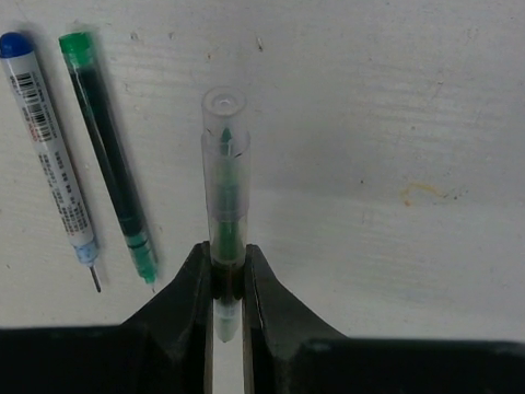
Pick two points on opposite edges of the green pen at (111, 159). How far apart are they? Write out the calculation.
Real size: about 1.0 cm
Edges: (98, 164), (123, 156)
Apparent size = sqrt((123 - 98)^2 + (164 - 156)^2) = 26 px
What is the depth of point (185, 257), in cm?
20.0
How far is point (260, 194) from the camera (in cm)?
17.4
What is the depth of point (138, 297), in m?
0.220
